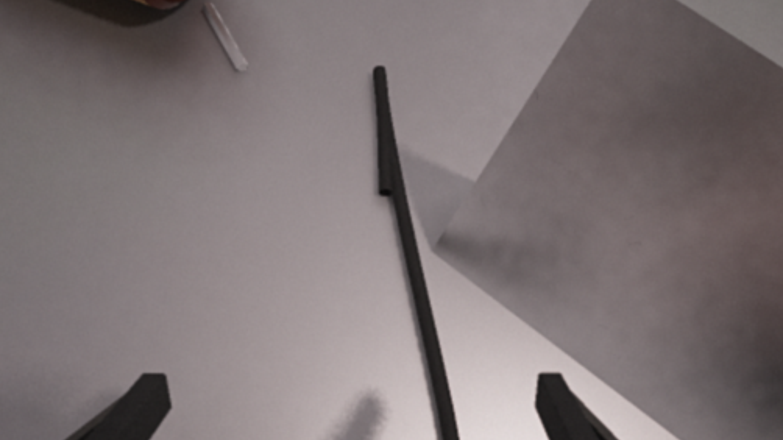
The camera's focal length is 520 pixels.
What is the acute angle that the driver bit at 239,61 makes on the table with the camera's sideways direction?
About 60°.
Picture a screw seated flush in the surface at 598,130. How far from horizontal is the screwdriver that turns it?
About 22°.
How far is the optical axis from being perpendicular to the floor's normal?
About 59°.
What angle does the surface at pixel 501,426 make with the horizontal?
About 0°.
